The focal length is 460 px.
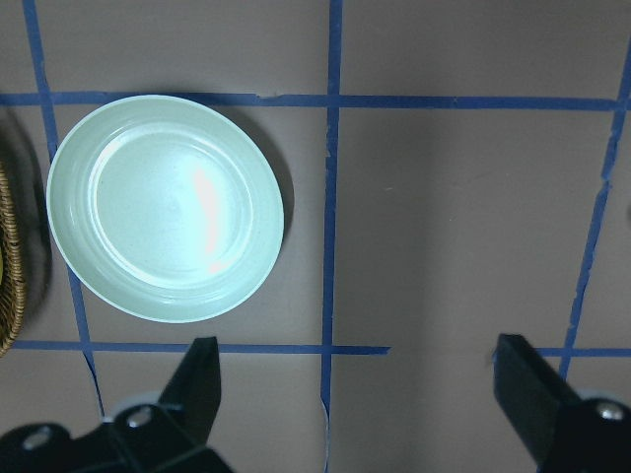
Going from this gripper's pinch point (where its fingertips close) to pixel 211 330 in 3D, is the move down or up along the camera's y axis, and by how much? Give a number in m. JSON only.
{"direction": "down", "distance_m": 0.054}

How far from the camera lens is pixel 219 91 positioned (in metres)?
0.376

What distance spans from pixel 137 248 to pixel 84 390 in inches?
7.00

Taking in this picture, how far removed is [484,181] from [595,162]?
0.095m

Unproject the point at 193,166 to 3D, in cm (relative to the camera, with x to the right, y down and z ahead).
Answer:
(-11.0, -5.9, 39.0)

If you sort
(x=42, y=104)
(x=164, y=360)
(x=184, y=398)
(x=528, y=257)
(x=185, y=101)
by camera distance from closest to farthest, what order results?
1. (x=184, y=398)
2. (x=185, y=101)
3. (x=42, y=104)
4. (x=528, y=257)
5. (x=164, y=360)

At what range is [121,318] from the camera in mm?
445

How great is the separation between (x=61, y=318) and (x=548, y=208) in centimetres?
46.6

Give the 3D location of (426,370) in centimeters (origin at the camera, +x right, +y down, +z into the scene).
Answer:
(10.3, 13.5, 46.3)

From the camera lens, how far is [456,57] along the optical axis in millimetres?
367

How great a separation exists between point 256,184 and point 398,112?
0.433 feet

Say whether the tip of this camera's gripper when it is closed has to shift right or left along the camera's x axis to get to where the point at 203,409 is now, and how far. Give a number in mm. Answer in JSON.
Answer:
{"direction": "left", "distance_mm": 44}

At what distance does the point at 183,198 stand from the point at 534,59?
1.021ft

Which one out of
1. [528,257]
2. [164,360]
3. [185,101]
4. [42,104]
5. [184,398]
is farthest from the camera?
[164,360]

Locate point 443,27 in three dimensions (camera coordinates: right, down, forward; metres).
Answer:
(0.094, -0.163, 0.360)

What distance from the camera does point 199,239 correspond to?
1.348 feet

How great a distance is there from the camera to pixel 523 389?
4.93 inches

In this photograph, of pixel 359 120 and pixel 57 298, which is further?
pixel 57 298

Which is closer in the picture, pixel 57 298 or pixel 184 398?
pixel 184 398

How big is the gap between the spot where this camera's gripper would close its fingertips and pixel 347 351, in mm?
306

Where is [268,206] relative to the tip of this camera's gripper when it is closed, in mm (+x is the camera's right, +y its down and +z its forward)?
(-58, -63, 231)

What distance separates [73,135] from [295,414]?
1.101 feet

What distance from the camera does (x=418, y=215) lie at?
40.9 cm

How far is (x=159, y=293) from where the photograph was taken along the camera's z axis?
0.421 m

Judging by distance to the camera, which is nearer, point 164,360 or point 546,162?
point 546,162

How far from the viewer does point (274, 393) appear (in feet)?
1.548

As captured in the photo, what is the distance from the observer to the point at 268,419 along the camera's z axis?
1.585 feet
